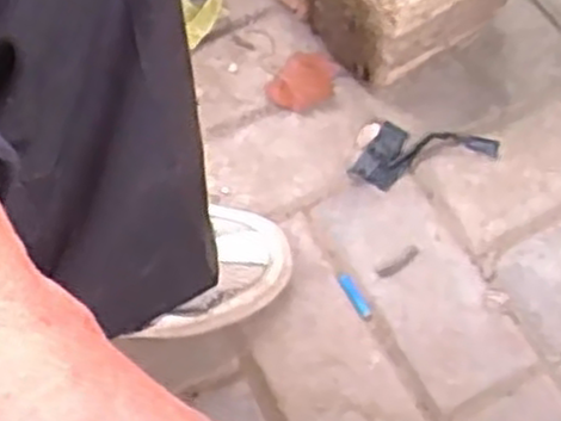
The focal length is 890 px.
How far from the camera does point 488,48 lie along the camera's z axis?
2.748 ft

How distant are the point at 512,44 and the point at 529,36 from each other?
0.070ft

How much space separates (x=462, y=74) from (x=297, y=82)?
154 millimetres

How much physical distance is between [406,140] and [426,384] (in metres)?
0.22

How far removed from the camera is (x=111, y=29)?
0.42 meters

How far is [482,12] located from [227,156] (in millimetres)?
258

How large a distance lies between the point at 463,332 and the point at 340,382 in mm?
105

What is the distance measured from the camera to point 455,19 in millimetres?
756

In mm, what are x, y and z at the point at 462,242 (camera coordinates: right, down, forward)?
(149, 26, 747)

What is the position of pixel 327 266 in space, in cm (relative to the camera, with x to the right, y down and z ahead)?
(3.8, 4.5, 73.3)

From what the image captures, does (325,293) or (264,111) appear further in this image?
(264,111)

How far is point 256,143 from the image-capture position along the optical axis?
2.580 feet

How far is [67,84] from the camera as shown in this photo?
41.5cm

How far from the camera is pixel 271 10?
856mm

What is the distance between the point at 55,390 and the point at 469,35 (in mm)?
688

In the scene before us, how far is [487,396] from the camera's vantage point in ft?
2.24

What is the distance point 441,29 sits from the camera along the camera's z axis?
755mm

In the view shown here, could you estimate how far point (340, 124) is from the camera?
0.80m

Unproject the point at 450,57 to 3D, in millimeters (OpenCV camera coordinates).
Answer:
(157, -142, 830)
